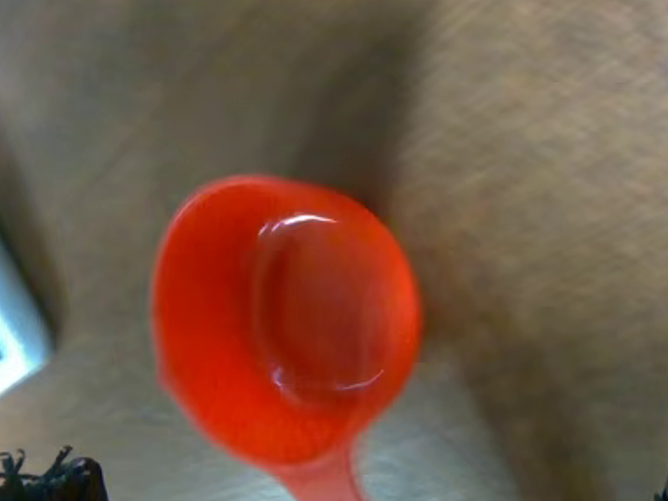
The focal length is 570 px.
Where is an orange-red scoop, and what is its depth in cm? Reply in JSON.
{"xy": [284, 303], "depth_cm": 13.4}
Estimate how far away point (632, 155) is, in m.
0.103
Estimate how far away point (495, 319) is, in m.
0.122
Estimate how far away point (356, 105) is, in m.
0.127
